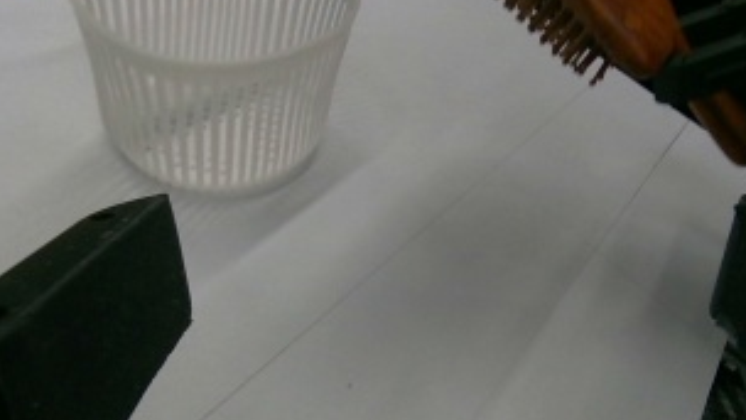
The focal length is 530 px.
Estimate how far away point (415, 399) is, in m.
0.27
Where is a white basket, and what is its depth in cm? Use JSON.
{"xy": [217, 40], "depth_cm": 32.2}
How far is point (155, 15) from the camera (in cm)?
29.1
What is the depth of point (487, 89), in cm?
44.2
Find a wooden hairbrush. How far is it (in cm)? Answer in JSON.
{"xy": [599, 11], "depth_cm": 19.6}
